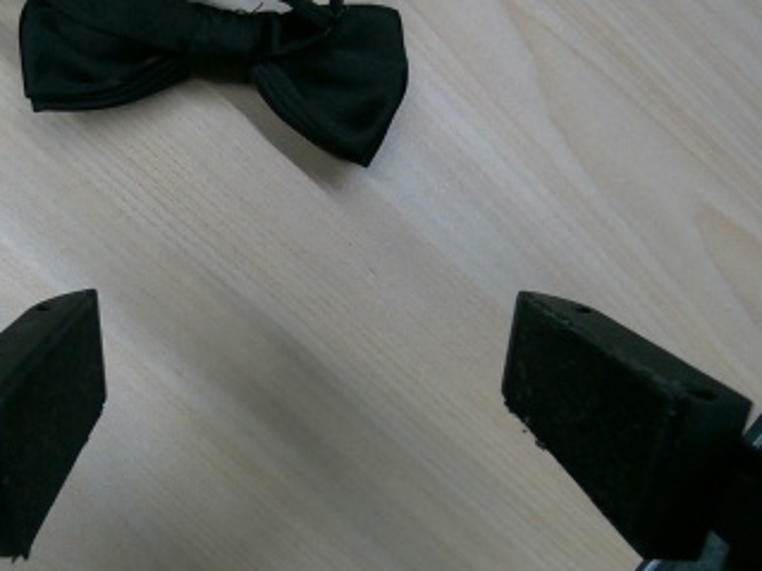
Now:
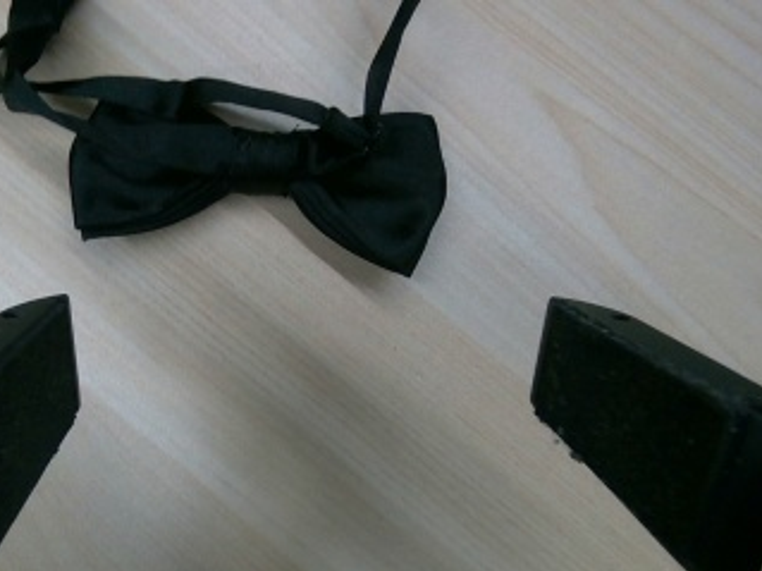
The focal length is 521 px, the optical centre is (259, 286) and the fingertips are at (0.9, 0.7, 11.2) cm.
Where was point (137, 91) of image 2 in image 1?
out of view
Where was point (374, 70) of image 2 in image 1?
out of view
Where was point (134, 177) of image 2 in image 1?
[89, 51]
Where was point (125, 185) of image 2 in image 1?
[79, 56]
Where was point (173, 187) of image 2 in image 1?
[129, 63]
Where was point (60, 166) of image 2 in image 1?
[10, 38]
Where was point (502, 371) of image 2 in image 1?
[456, 274]
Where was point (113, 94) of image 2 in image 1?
out of view
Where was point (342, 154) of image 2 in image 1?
[305, 35]
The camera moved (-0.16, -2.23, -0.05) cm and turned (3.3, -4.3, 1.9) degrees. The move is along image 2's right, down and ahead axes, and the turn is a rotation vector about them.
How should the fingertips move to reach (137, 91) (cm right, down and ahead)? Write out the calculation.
Match in image 1: out of view, so can't triangulate
Estimated depth ~ 13.9 cm
Right of the camera = (x - centre x) * depth / focal length = (137 - 259) * 13.9 / 521 = -3.3 cm
Down from the camera = (y - centre y) * depth / focal length = (91 - 286) * 13.9 / 521 = -5.2 cm
Offset = (right, down, depth) - fingertips = (-3.3, -5.2, 13.9) - (0.9, 0.7, 11.2) = (-4.2, -5.9, 2.7) cm
Between the fingers? no
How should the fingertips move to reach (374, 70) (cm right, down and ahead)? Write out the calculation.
Match in image 1: out of view, so can't triangulate
Estimated depth ~ 15.1 cm
Right of the camera = (x - centre x) * depth / focal length = (374 - 259) * 15.1 / 521 = 3.3 cm
Down from the camera = (y - centre y) * depth / focal length = (70 - 286) * 15.1 / 521 = -6.3 cm
Offset = (right, down, depth) - fingertips = (3.3, -6.3, 15.1) - (0.9, 0.7, 11.2) = (2.4, -7.0, 3.9) cm
Between the fingers? no
